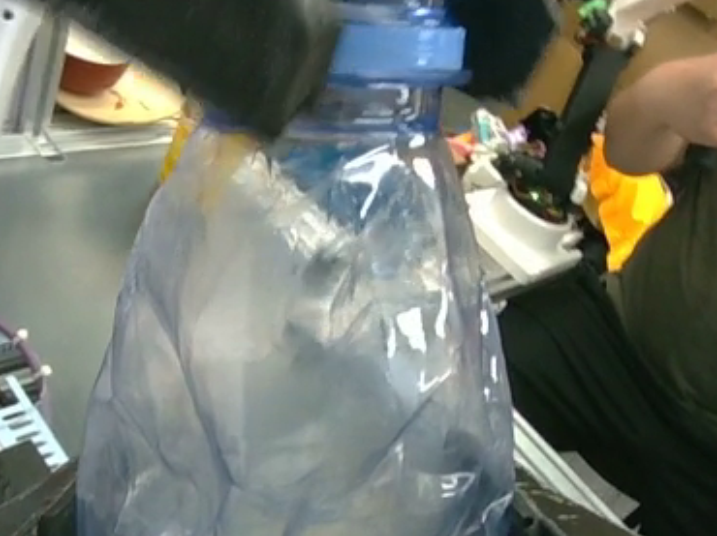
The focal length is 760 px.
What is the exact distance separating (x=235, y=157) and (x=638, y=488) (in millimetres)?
1114

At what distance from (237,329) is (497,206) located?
0.950 m

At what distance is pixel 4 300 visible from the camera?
625mm

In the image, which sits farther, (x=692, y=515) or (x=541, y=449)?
(x=692, y=515)

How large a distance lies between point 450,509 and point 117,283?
2.130 feet

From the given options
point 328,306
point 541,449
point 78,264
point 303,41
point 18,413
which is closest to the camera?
point 303,41

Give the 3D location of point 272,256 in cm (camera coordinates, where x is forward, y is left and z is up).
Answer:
(8.6, 1.0, 0.1)

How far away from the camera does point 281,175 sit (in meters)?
0.087

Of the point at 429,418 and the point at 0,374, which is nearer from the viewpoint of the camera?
the point at 429,418

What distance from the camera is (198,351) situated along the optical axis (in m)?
0.087

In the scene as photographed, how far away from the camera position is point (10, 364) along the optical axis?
57.5cm

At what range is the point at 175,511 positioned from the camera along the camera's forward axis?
0.293 feet

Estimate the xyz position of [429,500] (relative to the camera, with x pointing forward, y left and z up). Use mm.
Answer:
(93, -9, -29)

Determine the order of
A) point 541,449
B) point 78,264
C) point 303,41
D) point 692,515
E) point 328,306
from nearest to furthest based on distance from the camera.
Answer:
point 303,41, point 328,306, point 78,264, point 541,449, point 692,515

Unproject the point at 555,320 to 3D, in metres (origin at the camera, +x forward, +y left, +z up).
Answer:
(1.053, -0.266, -0.073)

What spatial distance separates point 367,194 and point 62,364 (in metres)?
0.578

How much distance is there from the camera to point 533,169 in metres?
1.019

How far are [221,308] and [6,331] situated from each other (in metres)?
0.572

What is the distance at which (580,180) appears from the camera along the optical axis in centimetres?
105.0

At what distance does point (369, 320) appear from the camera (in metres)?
0.088

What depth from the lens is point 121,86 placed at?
0.923 metres

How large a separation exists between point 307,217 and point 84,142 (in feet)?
2.671

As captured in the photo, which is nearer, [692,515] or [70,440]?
[70,440]
